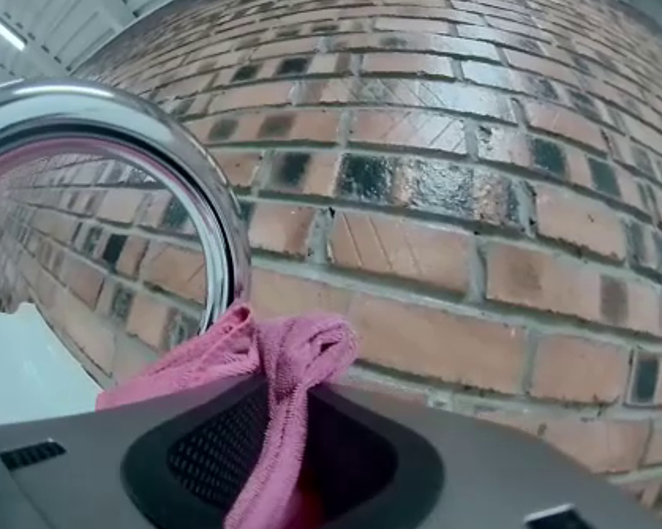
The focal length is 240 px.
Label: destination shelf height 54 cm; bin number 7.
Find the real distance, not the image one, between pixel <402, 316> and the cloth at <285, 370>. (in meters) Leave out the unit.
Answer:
0.104
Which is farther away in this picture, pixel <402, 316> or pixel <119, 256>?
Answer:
pixel <119, 256>
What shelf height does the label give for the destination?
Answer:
54 cm
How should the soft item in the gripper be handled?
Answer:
Keep a firm grip on its bunched part and move it slowly so the loose ends don't snag.
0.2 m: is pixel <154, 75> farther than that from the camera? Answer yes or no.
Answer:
yes
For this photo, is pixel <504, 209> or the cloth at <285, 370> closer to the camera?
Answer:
cloth at <285, 370>
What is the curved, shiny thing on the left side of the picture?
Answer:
It is a round, polished metal rim, which could be the frame of a mirror.
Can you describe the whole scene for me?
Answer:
A dark grey gripper is holding a bunched pink cloth in front of a glossy brick-patterned wall. A shiny metal ring-shaped rim curves in from the left, with more of the brick pattern showing inside it. A pale surface is at the lower left, and a light-coloured ceiling with a bright light shows at the top left.
